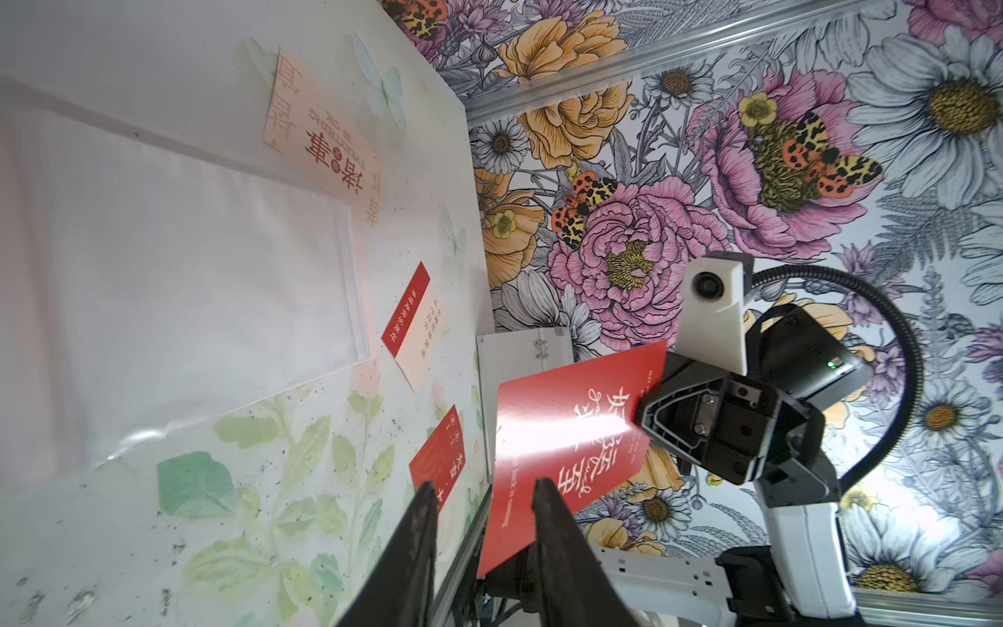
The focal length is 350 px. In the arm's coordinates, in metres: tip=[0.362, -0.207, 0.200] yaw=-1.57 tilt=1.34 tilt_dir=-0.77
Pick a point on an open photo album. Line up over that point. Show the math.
Open photo album: pixel (190, 282)
Spot straight below the gripper: (80, 473)
Offset right in the image ≈ 0.022 m
Offset up in the image ≈ 0.090 m
Image right, in the arm's axes = (cos(yaw), sin(yaw)) = (cos(-1.57), sin(-1.57)) = (0.001, -1.000)
Image up, in the arm's axes = (-sin(yaw), cos(yaw)) = (1.000, 0.001)
Move = offset right * image right + offset up * image up = 0.022 * (0.001, -1.000) + 0.090 * (1.000, 0.001) = (0.090, -0.022) m
Target = tip + move = (0.362, -0.207) + (0.090, -0.022) = (0.452, -0.229) m
Distance to move = sqrt(0.090^2 + (-0.022)^2) = 0.093 m
Lined up already (within 0.02 m)? 0.093 >= 0.02, so no
